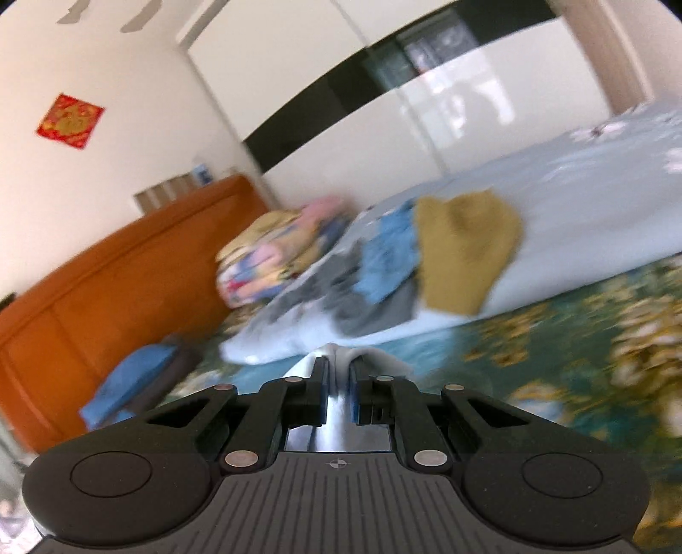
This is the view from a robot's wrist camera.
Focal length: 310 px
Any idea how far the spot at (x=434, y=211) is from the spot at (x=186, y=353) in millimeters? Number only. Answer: 922
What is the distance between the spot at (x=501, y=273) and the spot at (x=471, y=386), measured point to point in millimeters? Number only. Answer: 166
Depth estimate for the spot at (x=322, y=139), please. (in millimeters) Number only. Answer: 1769
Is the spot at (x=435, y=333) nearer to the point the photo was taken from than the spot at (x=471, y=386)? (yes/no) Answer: no
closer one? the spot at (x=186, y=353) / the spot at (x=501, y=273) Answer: spot at (x=501, y=273)
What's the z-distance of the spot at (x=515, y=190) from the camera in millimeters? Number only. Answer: 660
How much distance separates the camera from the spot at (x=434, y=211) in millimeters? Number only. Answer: 482
